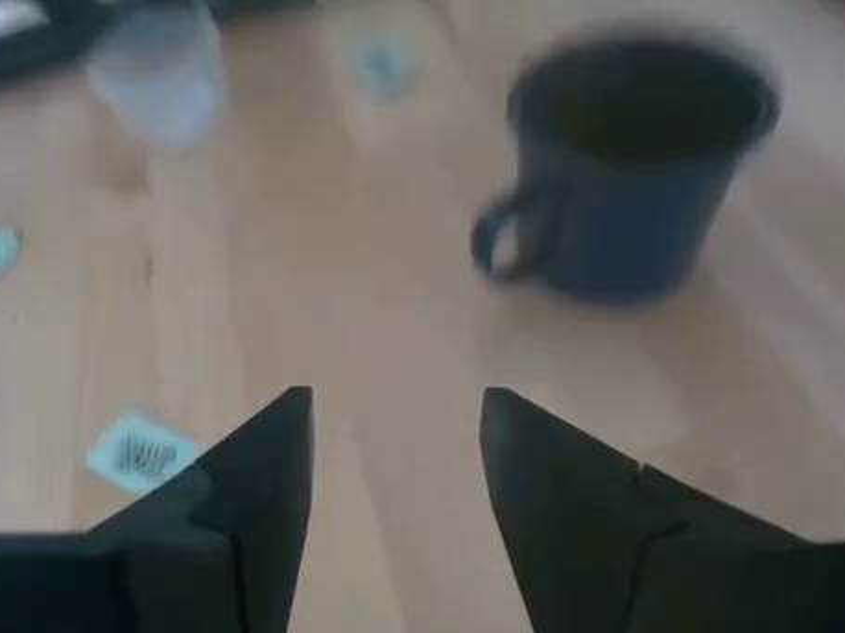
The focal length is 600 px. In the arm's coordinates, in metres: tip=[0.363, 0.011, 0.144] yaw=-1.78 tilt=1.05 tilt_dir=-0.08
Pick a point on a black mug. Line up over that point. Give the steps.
Black mug: pixel (642, 111)
Where the gripper would land: (454, 627)
Offset right in the picture ~ 0.119 m
Offset up in the picture ~ 0.212 m
Picture right, in the arm's axes = (cos(yaw), sin(yaw)) = (cos(-1.78), sin(-1.78)) = (-0.208, -0.978)
Picture up, in the arm's axes = (-sin(yaw), cos(yaw)) = (0.978, -0.208)
Move = offset right * picture right + offset up * picture up = 0.119 * (-0.208, -0.978) + 0.212 * (0.978, -0.208) = (0.183, -0.160) m
Goal = tip + move = (0.363, 0.011) + (0.183, -0.160) = (0.546, -0.149) m
Distance to move = sqrt(0.183**2 + (-0.160)**2) = 0.243 m
Lined up before moving (within 0.02 m)? 0.243 >= 0.02, so no
